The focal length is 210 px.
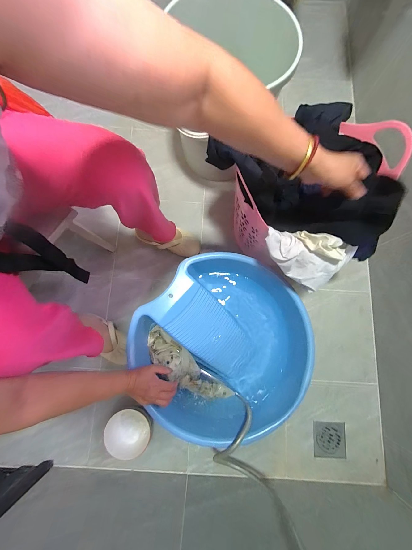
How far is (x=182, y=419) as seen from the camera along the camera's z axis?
53.1cm

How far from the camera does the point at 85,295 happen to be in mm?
727

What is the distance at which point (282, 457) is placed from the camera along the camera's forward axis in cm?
62.6

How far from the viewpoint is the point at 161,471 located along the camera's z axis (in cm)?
59.2

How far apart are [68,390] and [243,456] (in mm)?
578

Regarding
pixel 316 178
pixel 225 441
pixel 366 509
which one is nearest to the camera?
pixel 316 178

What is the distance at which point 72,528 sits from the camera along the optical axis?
0.428 metres

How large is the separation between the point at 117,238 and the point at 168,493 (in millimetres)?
784

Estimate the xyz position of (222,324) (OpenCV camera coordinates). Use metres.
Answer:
(0.048, 0.151, 0.615)

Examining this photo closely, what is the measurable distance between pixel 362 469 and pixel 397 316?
489 millimetres

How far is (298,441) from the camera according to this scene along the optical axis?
2.121 ft

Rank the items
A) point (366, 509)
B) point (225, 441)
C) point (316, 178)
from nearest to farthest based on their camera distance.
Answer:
1. point (316, 178)
2. point (225, 441)
3. point (366, 509)

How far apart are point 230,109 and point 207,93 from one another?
1.28 inches

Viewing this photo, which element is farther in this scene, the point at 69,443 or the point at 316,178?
the point at 69,443

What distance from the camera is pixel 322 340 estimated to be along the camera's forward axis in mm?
685

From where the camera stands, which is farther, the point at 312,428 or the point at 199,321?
the point at 312,428

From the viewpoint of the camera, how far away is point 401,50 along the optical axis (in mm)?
739

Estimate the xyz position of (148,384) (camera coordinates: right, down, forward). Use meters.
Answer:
(-0.133, 0.252, 0.462)

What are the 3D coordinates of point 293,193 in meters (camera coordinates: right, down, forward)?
(0.207, -0.191, 0.499)

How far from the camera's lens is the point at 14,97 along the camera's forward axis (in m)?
0.387

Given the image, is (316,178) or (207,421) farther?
(207,421)

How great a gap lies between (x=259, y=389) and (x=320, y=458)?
30.7 centimetres

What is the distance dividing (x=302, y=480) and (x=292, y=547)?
8.45 inches
